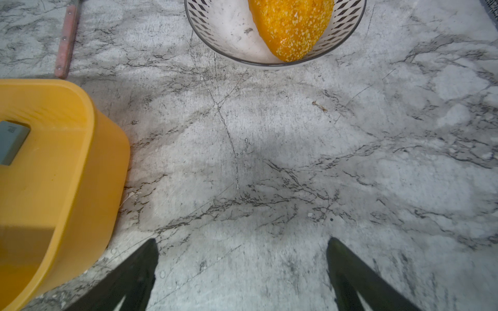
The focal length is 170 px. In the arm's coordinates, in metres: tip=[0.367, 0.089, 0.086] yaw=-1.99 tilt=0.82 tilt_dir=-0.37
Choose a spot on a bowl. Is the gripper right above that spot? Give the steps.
Bowl: pixel (205, 29)
Spot straight below the gripper: (247, 238)
Gap right in the picture ≈ -0.050 m
Gap up in the picture ≈ 0.218 m
Picture right, in the arm's axes = (cos(yaw), sin(yaw)) = (cos(-1.99), sin(-1.99)) = (-0.407, -0.913)
Picture up, in the arm's axes = (-sin(yaw), cos(yaw)) = (0.913, -0.407)
Move = gap right × picture right + gap up × picture up = -0.050 × (-0.407, -0.913) + 0.218 × (0.913, -0.407) = (0.219, -0.043) m
Goal = tip + move = (0.367, 0.089) + (0.219, -0.043) = (0.586, 0.046) m
Distance to move = √(0.219² + (-0.043)²) = 0.223 m
Lined up (within 0.02 m)? 0.223 ≥ 0.02, so no
